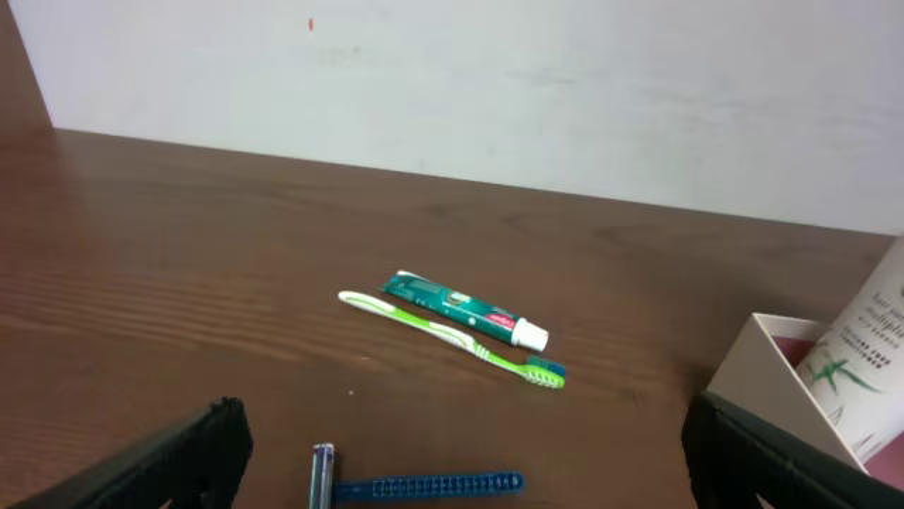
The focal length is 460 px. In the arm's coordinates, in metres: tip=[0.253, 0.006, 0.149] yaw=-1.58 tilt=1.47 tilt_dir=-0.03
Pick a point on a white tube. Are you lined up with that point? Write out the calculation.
White tube: at (852, 366)
Going straight down, the gripper lands: below the picture
Error right in the picture ~ 0.211 m
Error up in the picture ~ 0.101 m
Picture right, in the arm's axes = (cos(yaw), sin(yaw)) = (cos(-1.58), sin(-1.58)) = (-0.009, -1.000)
Picture up, in the arm's axes = (-sin(yaw), cos(yaw)) = (1.000, -0.009)
Move = error right * picture right + error up * picture up = 0.211 * (-0.009, -1.000) + 0.101 * (1.000, -0.009) = (0.099, -0.212) m
New position = tip + move = (0.253, 0.006) + (0.099, -0.212) = (0.352, -0.206) m
Length of the move = sqrt(0.099**2 + (-0.212)**2) = 0.234 m
Lined up (within 0.02 m)? 0.234 >= 0.02, so no
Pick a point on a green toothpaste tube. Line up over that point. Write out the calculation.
Green toothpaste tube: at (488, 318)
Going straight down, the gripper lands: below the picture
Error right in the picture ~ 0.045 m
Error up in the picture ~ 0.209 m
Picture right, in the arm's axes = (cos(yaw), sin(yaw)) = (cos(-1.58), sin(-1.58)) = (-0.009, -1.000)
Picture up, in the arm's axes = (-sin(yaw), cos(yaw)) = (1.000, -0.009)
Move = error right * picture right + error up * picture up = 0.045 * (-0.009, -1.000) + 0.209 * (1.000, -0.009) = (0.209, -0.047) m
New position = tip + move = (0.253, 0.006) + (0.209, -0.047) = (0.462, -0.041) m
Length of the move = sqrt(0.209**2 + (-0.047)**2) = 0.214 m
Lined up already (within 0.02 m)? 0.214 >= 0.02, so no
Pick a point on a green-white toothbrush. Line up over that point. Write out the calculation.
Green-white toothbrush: at (541, 372)
Going straight down, the gripper lands: below the picture
Error right in the picture ~ 0.082 m
Error up in the picture ~ 0.167 m
Picture right, in the arm's axes = (cos(yaw), sin(yaw)) = (cos(-1.58), sin(-1.58)) = (-0.009, -1.000)
Picture up, in the arm's axes = (-sin(yaw), cos(yaw)) = (1.000, -0.009)
Move = error right * picture right + error up * picture up = 0.082 * (-0.009, -1.000) + 0.167 * (1.000, -0.009) = (0.166, -0.084) m
New position = tip + move = (0.253, 0.006) + (0.166, -0.084) = (0.419, -0.078) m
Length of the move = sqrt(0.166**2 + (-0.084)**2) = 0.186 m
Lined up already (within 0.02 m)? 0.186 >= 0.02, so no
